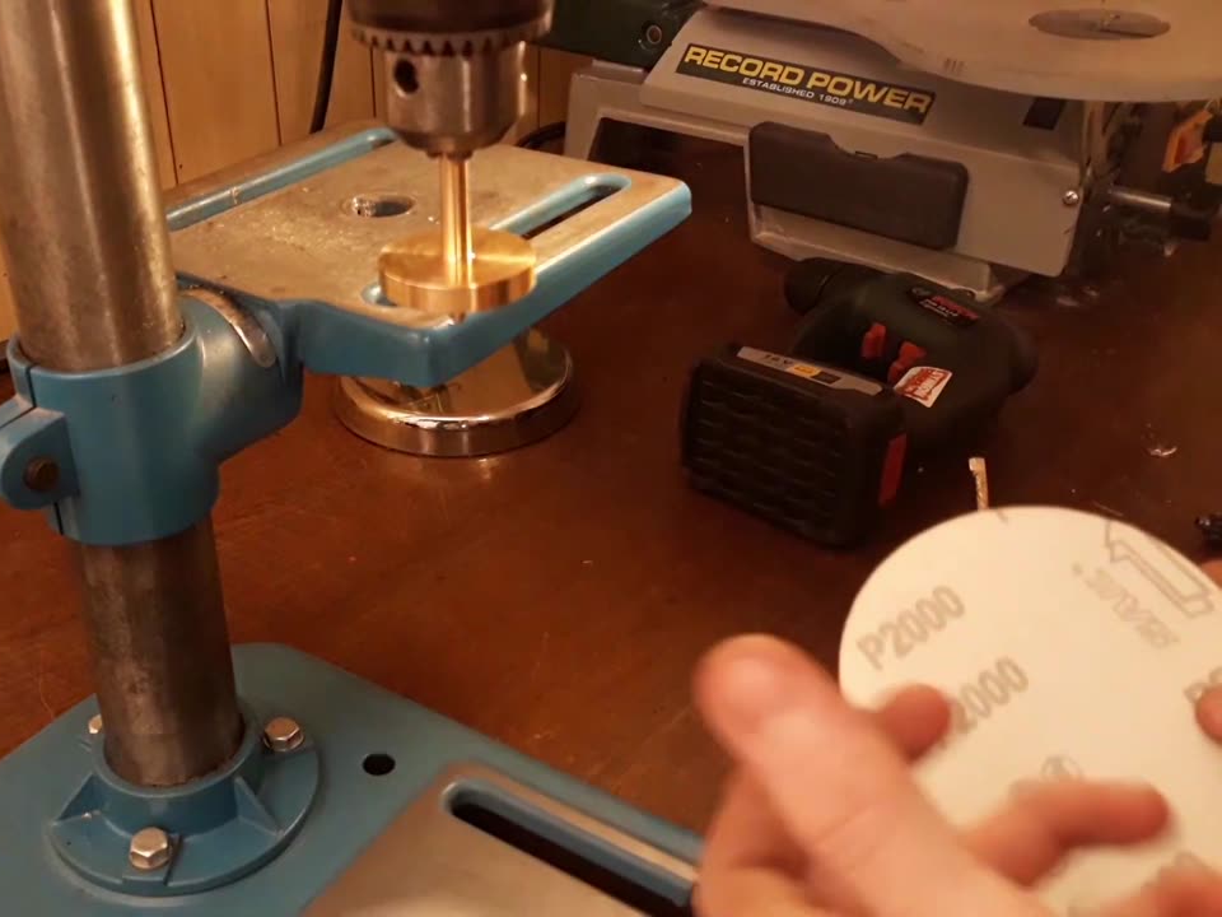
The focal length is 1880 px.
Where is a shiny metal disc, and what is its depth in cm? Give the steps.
Pixel: (469, 405)
Edges: (348, 424), (575, 385)
Apparent size = sqrt((575 - 348)^2 + (424 - 385)^2) = 230 px
Actual size ≈ 9.2 cm
Distance = focal length * actual size / apparent size = 1880 * 9.2 / 230 = 75.2 cm
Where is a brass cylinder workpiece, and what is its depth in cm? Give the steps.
Pixel: (457, 259)
Edges: (379, 273), (530, 245)
Apparent size = sqrt((530 - 379)^2 + (273 - 245)^2) = 154 px
Actual size ≈ 3.5 cm
Distance = focal length * actual size / apparent size = 1880 * 3.5 / 154 = 42.7 cm
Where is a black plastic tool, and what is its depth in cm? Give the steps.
Pixel: (848, 396)
Edges: (691, 479), (1004, 319)
Apparent size = sqrt((1004 - 691)^2 + (479 - 319)^2) = 352 px
Actual size ≈ 12.6 cm
Distance = focal length * actual size / apparent size = 1880 * 12.6 / 352 = 67.3 cm
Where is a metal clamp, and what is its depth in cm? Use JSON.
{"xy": [134, 431], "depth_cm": 46.4}
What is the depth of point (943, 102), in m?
0.78
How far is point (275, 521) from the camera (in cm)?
70.0
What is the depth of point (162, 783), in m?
0.53
